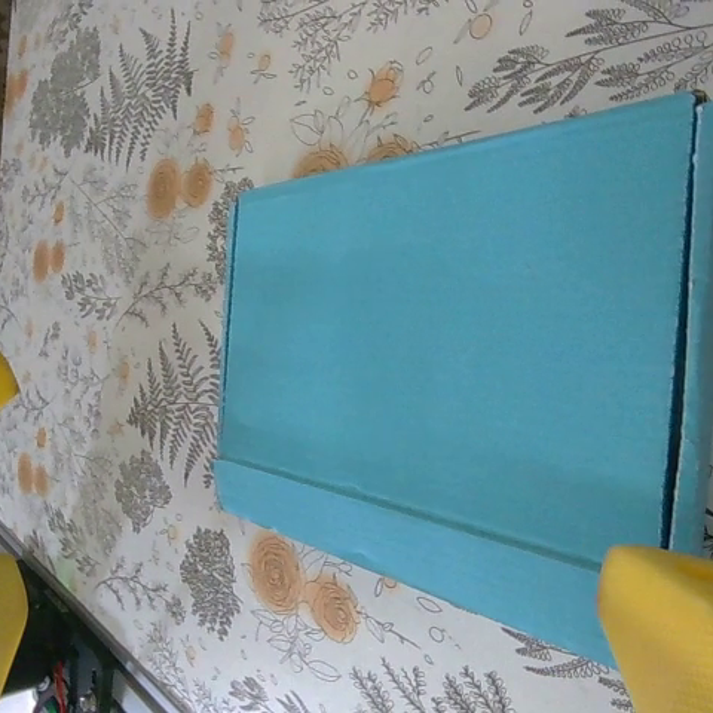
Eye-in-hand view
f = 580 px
(1) What lateral offset separates the box at column 464, row 327 from the gripper's fingertips?
Solution: Right by 52 millimetres
(2) How far must the end effector move forward until its tips are level with the box at column 464, row 327?
Solution: 108 millimetres
